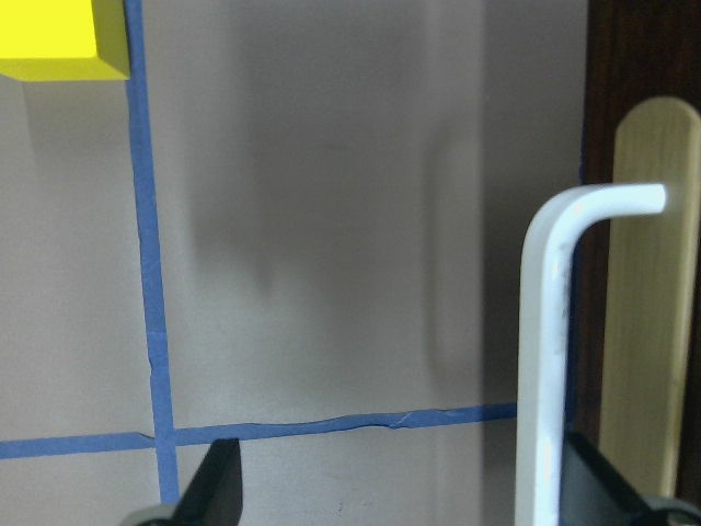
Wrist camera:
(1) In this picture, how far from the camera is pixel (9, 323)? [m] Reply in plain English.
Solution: Roughly 0.255 m.
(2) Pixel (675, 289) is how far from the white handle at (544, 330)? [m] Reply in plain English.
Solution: Just about 0.041 m.
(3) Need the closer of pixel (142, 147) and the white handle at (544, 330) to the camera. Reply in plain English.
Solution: The white handle at (544, 330) is closest.
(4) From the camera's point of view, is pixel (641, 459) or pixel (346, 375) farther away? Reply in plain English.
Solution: Probably pixel (346, 375).
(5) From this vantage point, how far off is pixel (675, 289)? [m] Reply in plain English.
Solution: 0.145 m.
